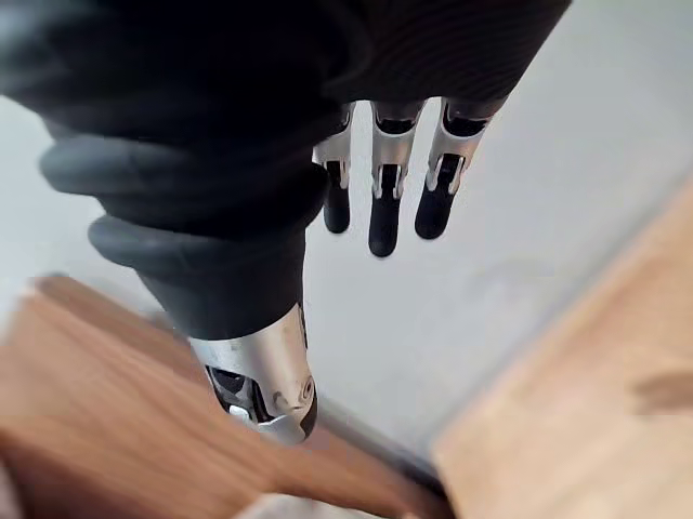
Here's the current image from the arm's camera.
> Distance from camera: which is greater, the point at (341, 398) or the point at (147, 354)?
point at (341, 398)
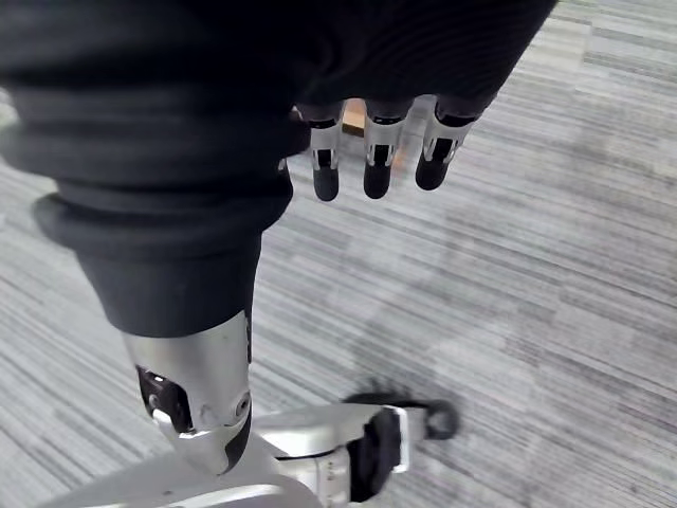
> Distance from camera: which is greater, the point at (417, 337) or the point at (202, 324)?
point at (417, 337)
